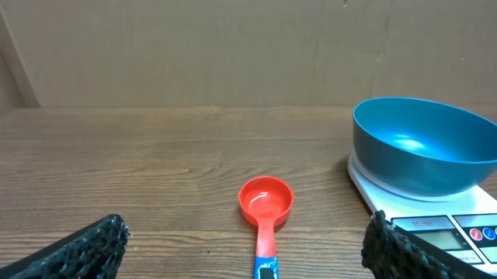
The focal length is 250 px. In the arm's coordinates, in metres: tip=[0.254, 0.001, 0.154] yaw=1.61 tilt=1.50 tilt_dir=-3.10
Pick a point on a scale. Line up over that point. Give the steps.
Scale: at (453, 220)
Spot straight below the gripper: below the image
Error right in the image ≈ 0.231 m
Error up in the image ≈ 0.134 m
Image right, in the arm's axes = (cos(yaw), sin(yaw)) = (cos(1.61), sin(1.61)) = (-0.039, 0.999)
Image up, in the arm's axes = (-sin(yaw), cos(yaw)) = (-0.999, -0.039)
Move = error right × image right + error up × image up = 0.231 × (-0.039, 0.999) + 0.134 × (-0.999, -0.039) = (-0.143, 0.226) m
Target = tip + move = (0.254, 0.001) + (-0.143, 0.226) = (0.111, 0.227) m
Length of the move = √((-0.143)² + 0.226²) = 0.267 m
Lined up before the move (within 0.02 m)? 0.267 ≥ 0.02, so no
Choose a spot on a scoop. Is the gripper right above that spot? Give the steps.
Scoop: at (266, 197)
Spot straight below the gripper: below the image
Error right in the image ≈ 0.024 m
Error up in the image ≈ 0.178 m
Image right, in the arm's axes = (cos(yaw), sin(yaw)) = (cos(1.61), sin(1.61)) = (-0.039, 0.999)
Image up, in the arm's axes = (-sin(yaw), cos(yaw)) = (-0.999, -0.039)
Move = error right × image right + error up × image up = 0.024 × (-0.039, 0.999) + 0.178 × (-0.999, -0.039) = (-0.179, 0.017) m
Target = tip + move = (0.254, 0.001) + (-0.179, 0.017) = (0.075, 0.018) m
Length of the move = √((-0.179)² + 0.017²) = 0.180 m
Lined up (within 0.02 m)? 0.180 ≥ 0.02, so no
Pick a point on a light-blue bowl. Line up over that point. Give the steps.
Light-blue bowl: at (425, 142)
Spot straight below the gripper: below the image
Error right in the image ≈ 0.262 m
Error up in the image ≈ 0.255 m
Image right, in the arm's axes = (cos(yaw), sin(yaw)) = (cos(1.61), sin(1.61)) = (-0.039, 0.999)
Image up, in the arm's axes = (-sin(yaw), cos(yaw)) = (-0.999, -0.039)
Move = error right × image right + error up × image up = 0.262 × (-0.039, 0.999) + 0.255 × (-0.999, -0.039) = (-0.265, 0.252) m
Target = tip + move = (0.254, 0.001) + (-0.265, 0.252) = (-0.011, 0.253) m
Length of the move = √((-0.265)² + 0.252²) = 0.366 m
Lined up before the move (within 0.02 m)? 0.366 ≥ 0.02, so no
